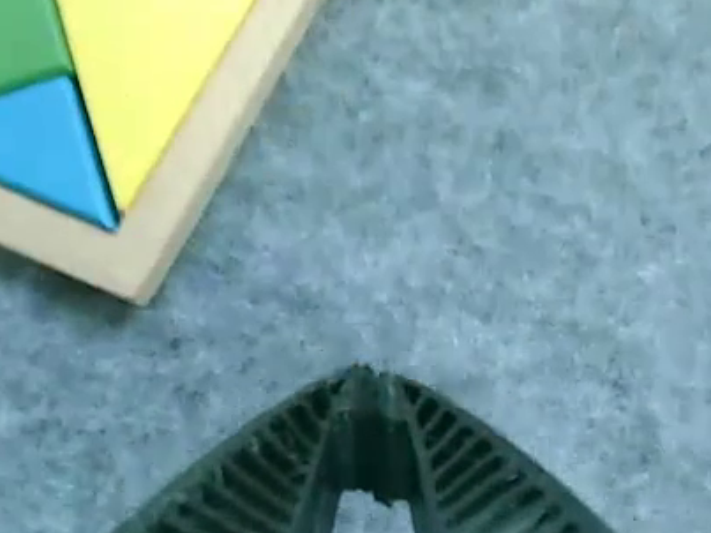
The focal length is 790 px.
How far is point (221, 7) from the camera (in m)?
0.160
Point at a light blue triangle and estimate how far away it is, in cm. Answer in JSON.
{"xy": [25, 140], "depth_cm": 15.0}
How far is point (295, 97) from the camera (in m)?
0.166
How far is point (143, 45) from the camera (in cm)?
15.7
